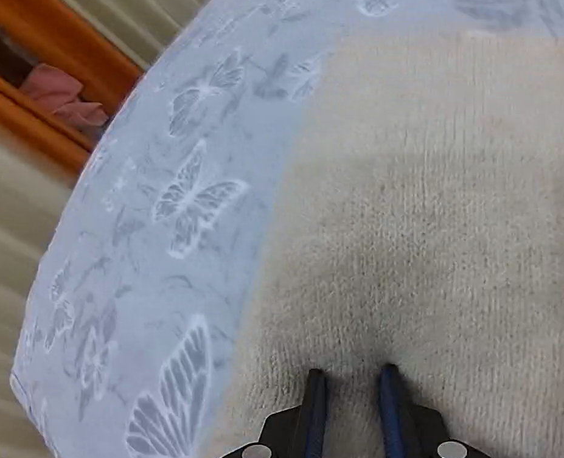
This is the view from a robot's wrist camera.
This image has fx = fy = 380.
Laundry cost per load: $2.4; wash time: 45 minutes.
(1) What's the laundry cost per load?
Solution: $2.4 per load
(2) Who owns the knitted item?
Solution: Can't tell from the photo.
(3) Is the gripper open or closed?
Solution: The gripper is open, with a gap between its fingers.
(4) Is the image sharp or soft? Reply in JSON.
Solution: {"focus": "soft"}
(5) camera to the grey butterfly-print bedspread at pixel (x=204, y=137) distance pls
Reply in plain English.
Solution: The camera is separated from the grey butterfly-print bedspread at pixel (x=204, y=137) by 35.0 centimeters.
